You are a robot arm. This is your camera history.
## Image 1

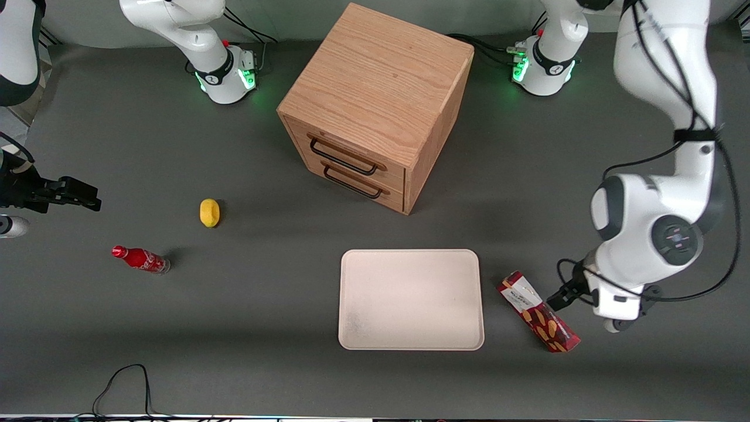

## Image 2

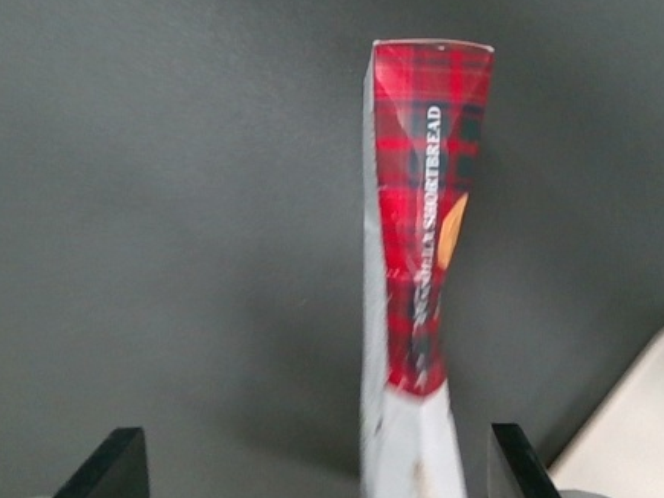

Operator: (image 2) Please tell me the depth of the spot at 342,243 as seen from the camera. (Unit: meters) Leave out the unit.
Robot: 0.308
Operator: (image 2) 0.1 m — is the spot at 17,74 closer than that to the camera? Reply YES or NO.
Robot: NO.
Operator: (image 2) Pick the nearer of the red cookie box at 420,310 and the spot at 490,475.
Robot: spot at 490,475
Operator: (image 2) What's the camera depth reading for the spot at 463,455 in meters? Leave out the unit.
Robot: 0.323
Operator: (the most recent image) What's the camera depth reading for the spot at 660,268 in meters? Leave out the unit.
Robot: 0.312
